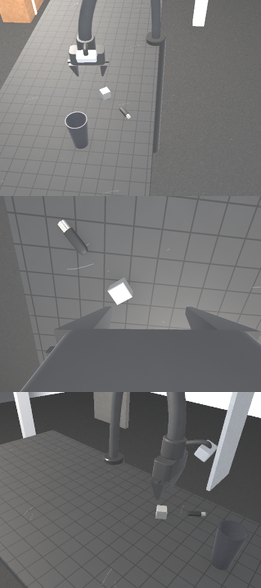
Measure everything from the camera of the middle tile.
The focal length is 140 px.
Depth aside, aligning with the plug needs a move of eleven centimetres to the left and seven centimetres up.
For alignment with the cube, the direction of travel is left.
